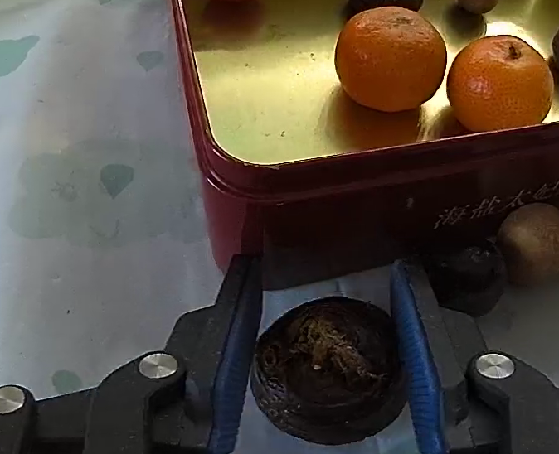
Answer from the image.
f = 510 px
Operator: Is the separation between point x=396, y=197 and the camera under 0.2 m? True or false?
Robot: True.
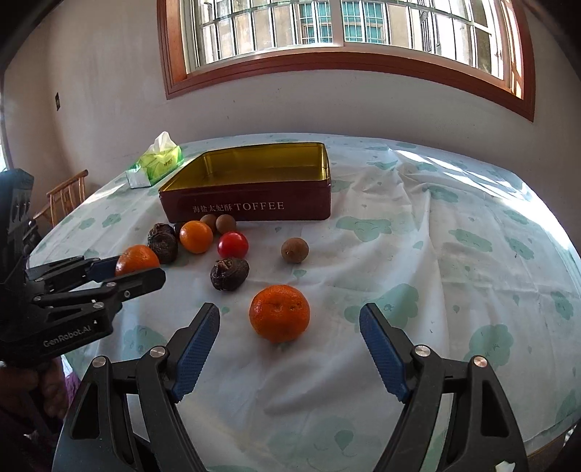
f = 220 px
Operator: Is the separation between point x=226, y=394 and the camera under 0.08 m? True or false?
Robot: False.
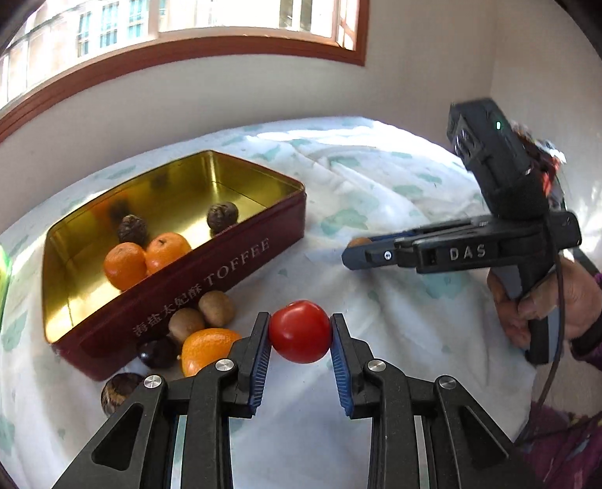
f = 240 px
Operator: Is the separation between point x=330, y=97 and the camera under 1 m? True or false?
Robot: True.
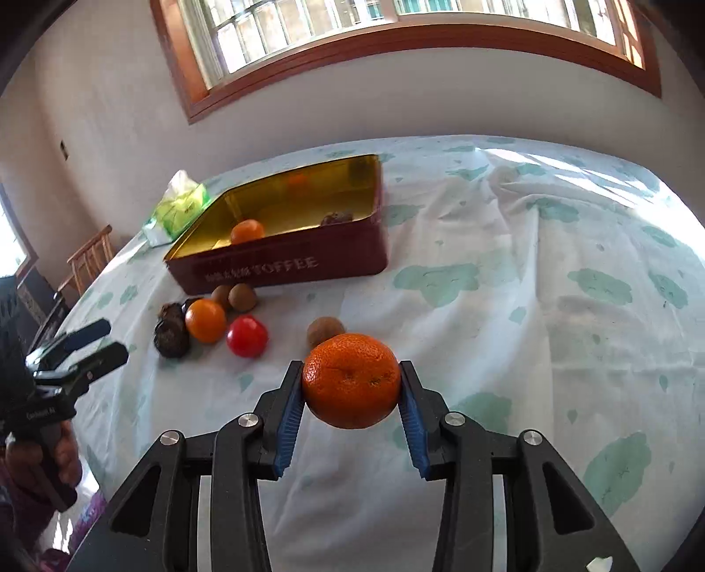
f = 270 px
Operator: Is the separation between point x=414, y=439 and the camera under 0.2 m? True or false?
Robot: True.
